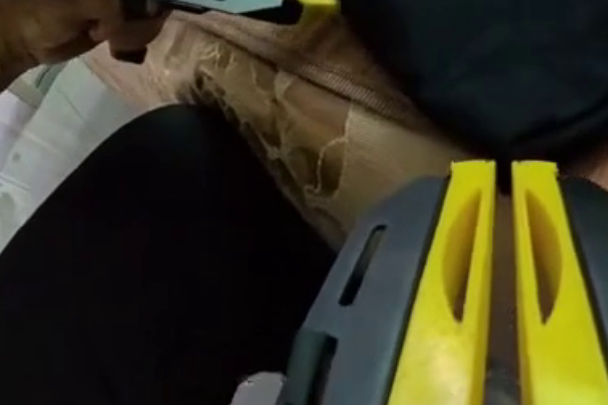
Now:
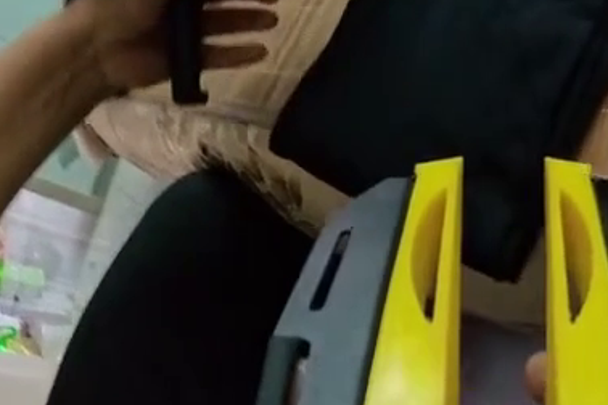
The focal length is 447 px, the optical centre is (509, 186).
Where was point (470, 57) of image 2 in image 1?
out of view
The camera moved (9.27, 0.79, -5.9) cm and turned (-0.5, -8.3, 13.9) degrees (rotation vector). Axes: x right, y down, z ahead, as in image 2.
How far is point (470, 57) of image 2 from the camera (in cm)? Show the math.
Match in image 1: out of view, so can't triangulate
Estimated depth ≈ 24.2 cm
